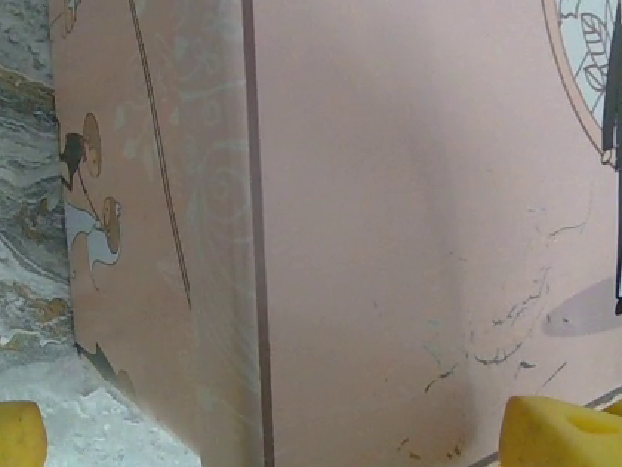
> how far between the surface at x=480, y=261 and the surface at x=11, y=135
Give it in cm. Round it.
10
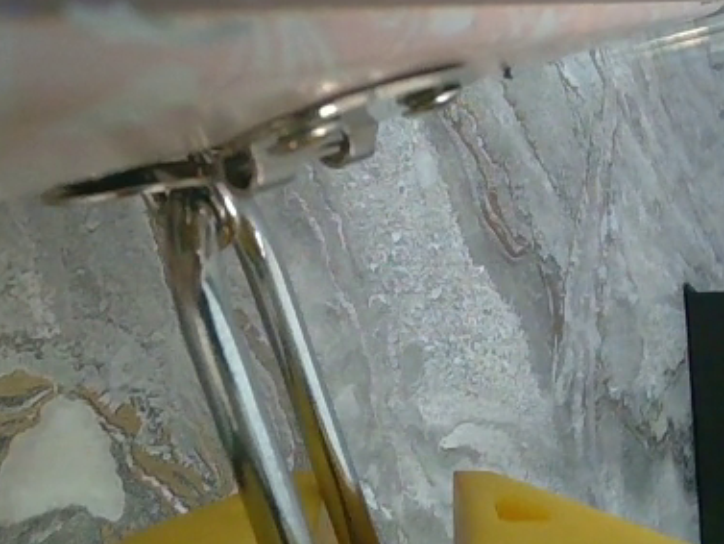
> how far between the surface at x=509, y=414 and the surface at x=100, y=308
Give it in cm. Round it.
15
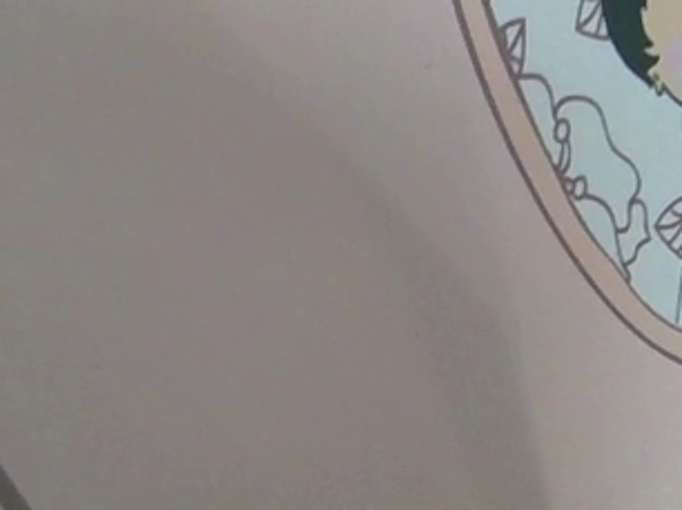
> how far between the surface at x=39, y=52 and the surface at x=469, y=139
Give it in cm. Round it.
4
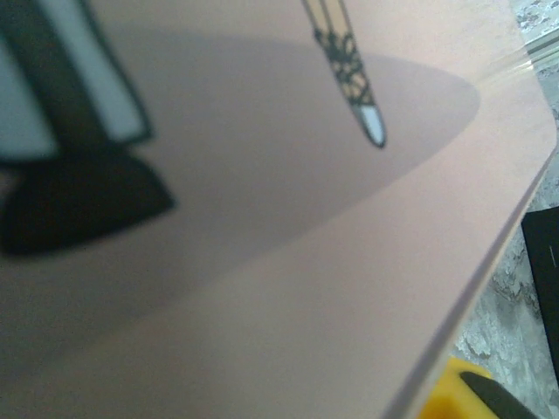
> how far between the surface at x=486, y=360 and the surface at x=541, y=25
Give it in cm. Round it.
62
